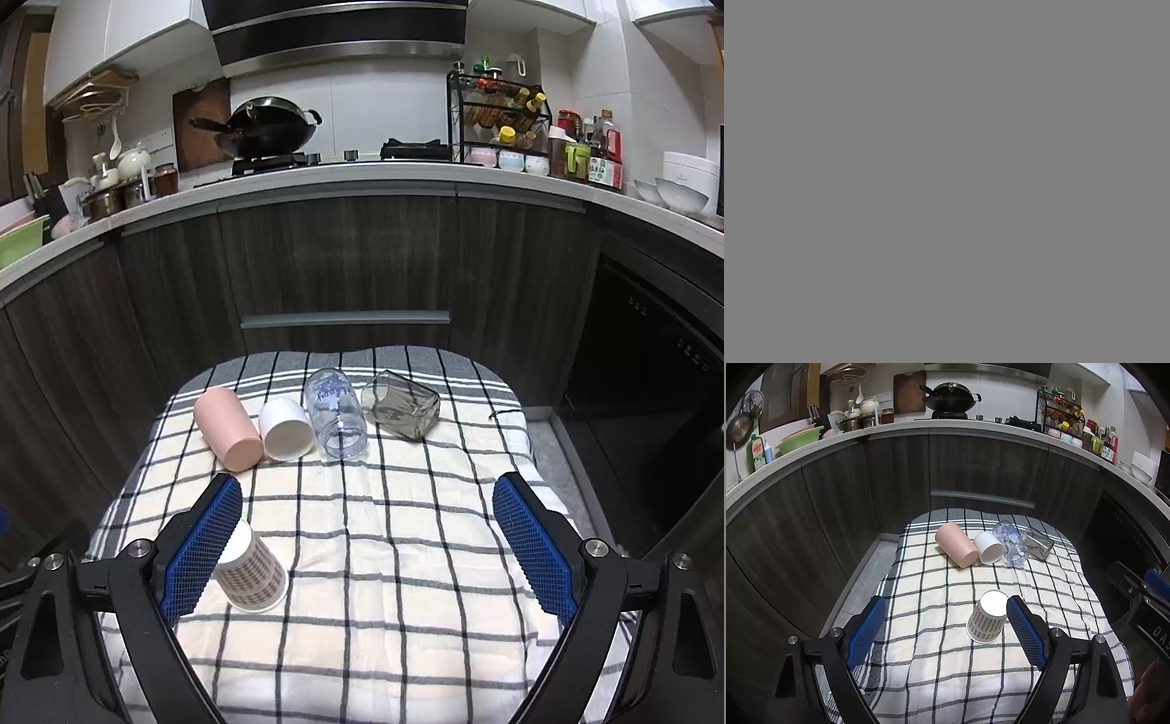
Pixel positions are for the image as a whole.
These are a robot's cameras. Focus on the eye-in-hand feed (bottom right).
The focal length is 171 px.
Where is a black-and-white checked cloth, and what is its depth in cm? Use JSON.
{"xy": [948, 585], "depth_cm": 37.8}
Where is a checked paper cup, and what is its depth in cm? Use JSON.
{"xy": [987, 617], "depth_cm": 23.6}
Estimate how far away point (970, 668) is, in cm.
24.2
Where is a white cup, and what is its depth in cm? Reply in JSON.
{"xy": [989, 547], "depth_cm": 39.3}
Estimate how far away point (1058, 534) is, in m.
0.54
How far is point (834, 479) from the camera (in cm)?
60.1
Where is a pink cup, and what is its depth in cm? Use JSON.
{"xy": [956, 544], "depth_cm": 39.8}
